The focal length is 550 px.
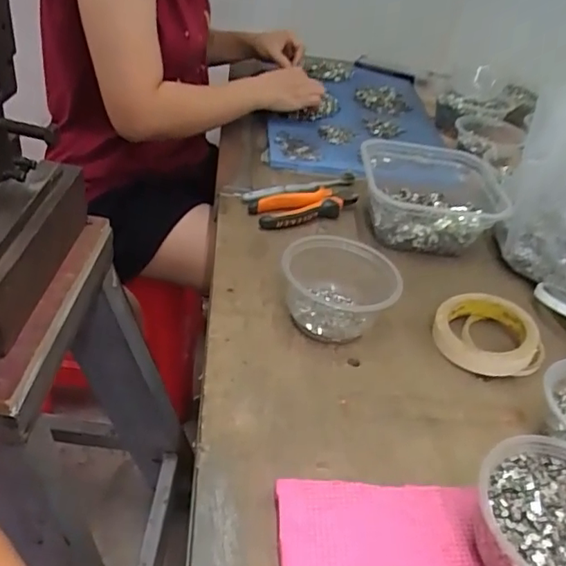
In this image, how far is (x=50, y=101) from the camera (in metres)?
0.898

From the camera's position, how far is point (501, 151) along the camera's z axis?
84.3 centimetres

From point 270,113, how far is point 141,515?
2.648ft

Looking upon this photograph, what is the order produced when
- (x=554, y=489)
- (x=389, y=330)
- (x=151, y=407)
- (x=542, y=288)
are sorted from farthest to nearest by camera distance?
(x=151, y=407) → (x=542, y=288) → (x=389, y=330) → (x=554, y=489)

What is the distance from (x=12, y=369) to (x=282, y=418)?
25.2cm

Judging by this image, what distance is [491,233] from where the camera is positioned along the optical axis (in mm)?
758

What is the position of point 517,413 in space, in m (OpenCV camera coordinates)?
(0.211, 0.117, 0.495)

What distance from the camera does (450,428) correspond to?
47.8 cm

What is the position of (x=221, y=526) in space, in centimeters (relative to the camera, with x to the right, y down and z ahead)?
(-4.3, 16.9, 38.2)

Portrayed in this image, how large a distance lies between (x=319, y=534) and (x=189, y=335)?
1.230 meters

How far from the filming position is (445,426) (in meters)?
0.480

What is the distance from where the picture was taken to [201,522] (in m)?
0.382

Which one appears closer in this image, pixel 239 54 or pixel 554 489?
pixel 554 489

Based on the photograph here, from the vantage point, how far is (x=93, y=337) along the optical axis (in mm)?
776

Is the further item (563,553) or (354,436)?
(354,436)

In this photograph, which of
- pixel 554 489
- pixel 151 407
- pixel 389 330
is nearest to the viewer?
pixel 554 489

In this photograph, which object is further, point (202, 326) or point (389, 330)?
point (202, 326)

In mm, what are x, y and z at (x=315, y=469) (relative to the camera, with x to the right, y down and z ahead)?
(25, 144, 426)

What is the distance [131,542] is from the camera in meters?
1.048

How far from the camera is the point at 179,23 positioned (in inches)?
32.39

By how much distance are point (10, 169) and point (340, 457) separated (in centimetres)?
39.3

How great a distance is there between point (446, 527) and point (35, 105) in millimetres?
872

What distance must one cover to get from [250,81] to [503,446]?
680 mm
